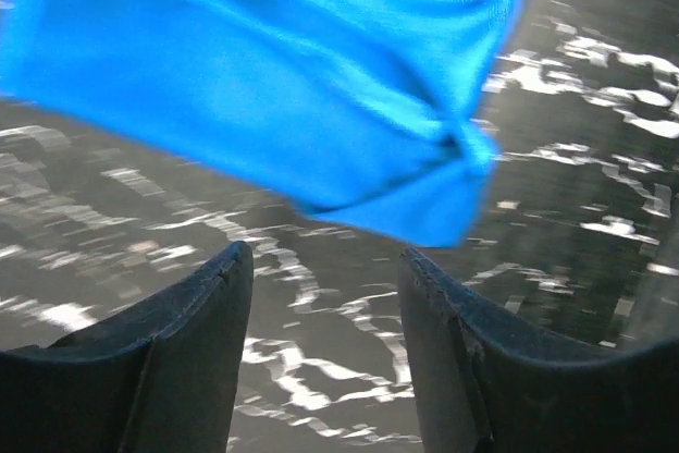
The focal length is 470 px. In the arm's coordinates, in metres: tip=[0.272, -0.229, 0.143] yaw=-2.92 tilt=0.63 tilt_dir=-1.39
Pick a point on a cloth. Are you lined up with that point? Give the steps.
Cloth: pixel (282, 52)
Spot straight below the gripper: (318, 173)
Gap right in the picture ≈ -0.020 m
Gap up in the picture ≈ 0.066 m
Picture right, in the arm's axes = (cos(yaw), sin(yaw)) = (cos(-2.92), sin(-2.92)) = (-0.976, -0.220)
Picture up, in the arm's axes = (-sin(yaw), cos(yaw)) = (0.220, -0.976)
Move = gap right × picture right + gap up × picture up = -0.020 × (-0.976, -0.220) + 0.066 × (0.220, -0.976) = (0.034, -0.060) m
Target = tip + move = (0.272, -0.229) + (0.034, -0.060) = (0.306, -0.289) m
Distance to move = √(0.034² + (-0.060)²) = 0.069 m
Lined up (within 0.02 m)? 0.069 ≥ 0.02, so no
